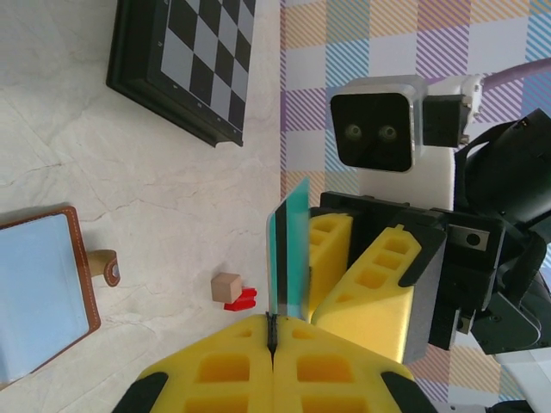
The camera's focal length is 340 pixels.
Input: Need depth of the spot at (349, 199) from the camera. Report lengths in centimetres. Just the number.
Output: 19.0
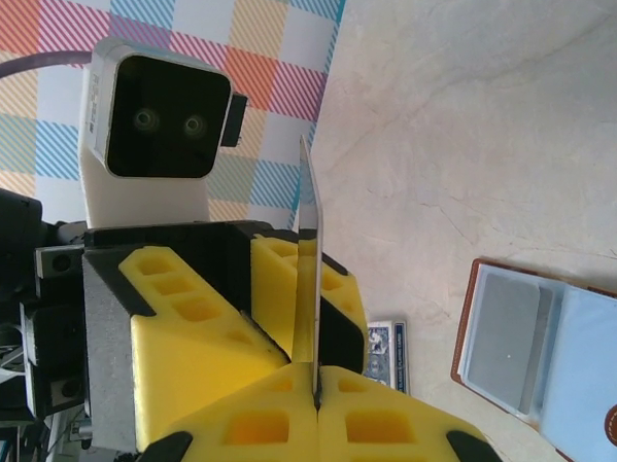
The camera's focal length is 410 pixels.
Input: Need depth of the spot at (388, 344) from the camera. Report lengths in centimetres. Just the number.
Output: 40.3
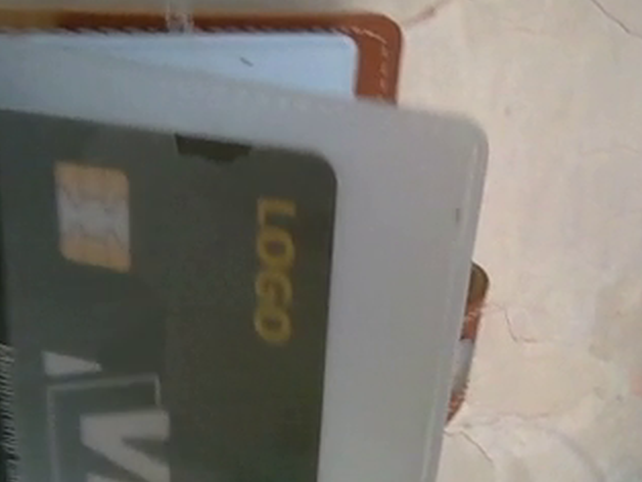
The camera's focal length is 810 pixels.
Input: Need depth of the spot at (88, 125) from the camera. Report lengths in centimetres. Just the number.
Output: 8.6
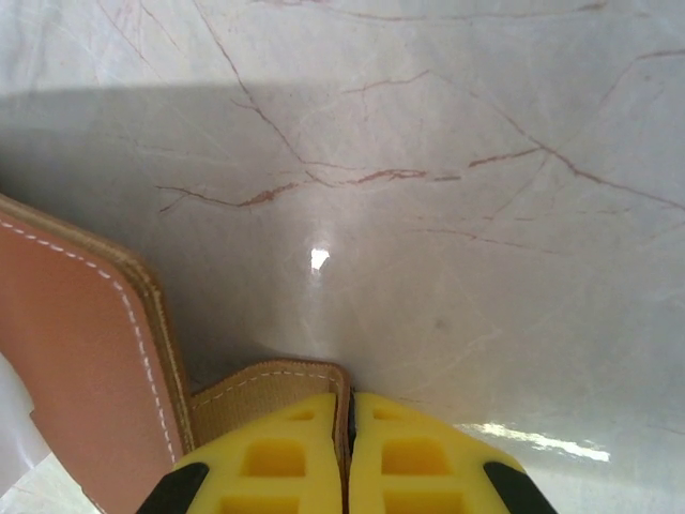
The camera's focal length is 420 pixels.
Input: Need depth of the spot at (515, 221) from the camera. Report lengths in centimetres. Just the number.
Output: 6.5
